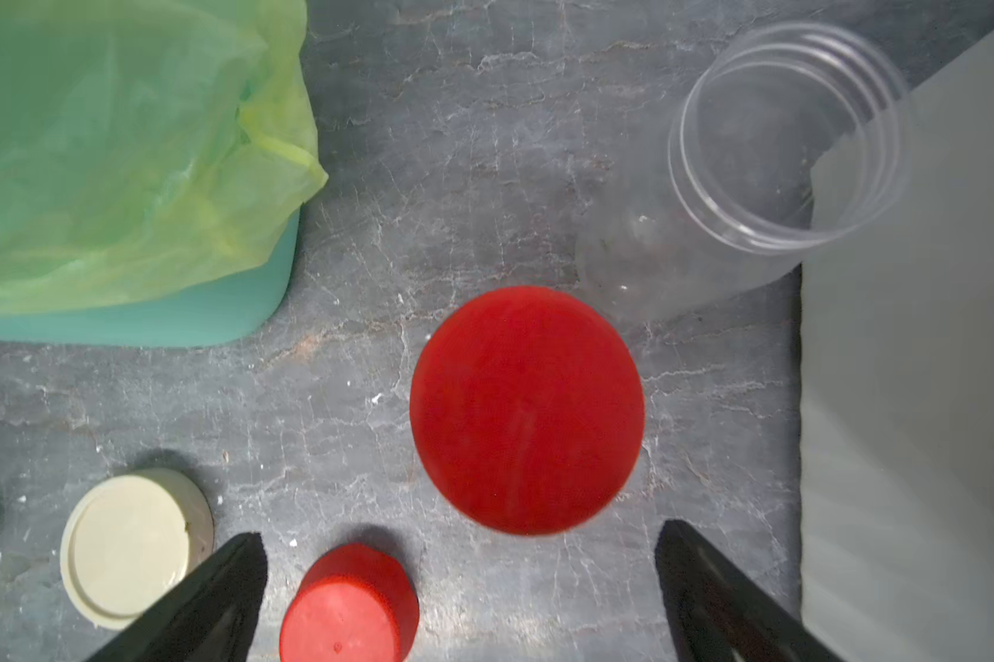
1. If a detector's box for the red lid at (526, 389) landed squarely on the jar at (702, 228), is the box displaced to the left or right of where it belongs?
Right
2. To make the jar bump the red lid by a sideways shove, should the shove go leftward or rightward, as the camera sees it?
Leftward
